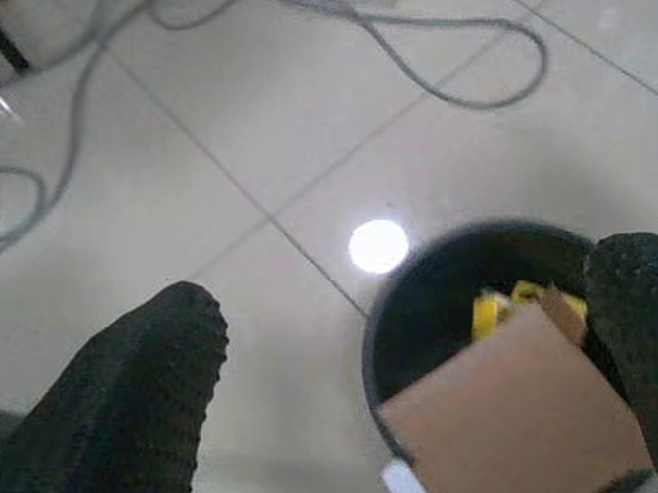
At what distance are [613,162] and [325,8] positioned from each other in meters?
0.53

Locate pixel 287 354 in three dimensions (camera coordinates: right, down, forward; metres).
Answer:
(-0.053, 0.139, 0.771)

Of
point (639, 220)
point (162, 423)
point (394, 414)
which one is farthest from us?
point (639, 220)

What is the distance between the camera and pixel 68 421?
0.07 meters

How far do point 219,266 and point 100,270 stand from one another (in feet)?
0.55

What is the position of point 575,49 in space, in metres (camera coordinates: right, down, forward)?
(0.388, -0.311, 0.925)

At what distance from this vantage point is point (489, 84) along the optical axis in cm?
91.3

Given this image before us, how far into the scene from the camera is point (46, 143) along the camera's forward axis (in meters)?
0.95

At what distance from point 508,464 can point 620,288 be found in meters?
0.40

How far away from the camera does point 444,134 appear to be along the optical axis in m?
0.88

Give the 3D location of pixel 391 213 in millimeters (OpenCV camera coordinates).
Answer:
(89, -46, 841)

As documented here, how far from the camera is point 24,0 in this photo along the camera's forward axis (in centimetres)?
108.5

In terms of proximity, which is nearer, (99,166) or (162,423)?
(162,423)

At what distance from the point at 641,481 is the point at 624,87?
0.65m

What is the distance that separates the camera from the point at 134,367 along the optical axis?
0.239ft

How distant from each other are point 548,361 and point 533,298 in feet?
0.41

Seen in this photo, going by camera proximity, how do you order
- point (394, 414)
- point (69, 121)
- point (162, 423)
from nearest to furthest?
1. point (162, 423)
2. point (394, 414)
3. point (69, 121)

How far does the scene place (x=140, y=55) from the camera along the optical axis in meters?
1.00

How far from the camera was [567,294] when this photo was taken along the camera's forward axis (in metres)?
0.57

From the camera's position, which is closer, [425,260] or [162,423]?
[162,423]

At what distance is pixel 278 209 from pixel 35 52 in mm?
528

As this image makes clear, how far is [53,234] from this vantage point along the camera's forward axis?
0.88 metres

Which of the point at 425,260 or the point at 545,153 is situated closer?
the point at 425,260
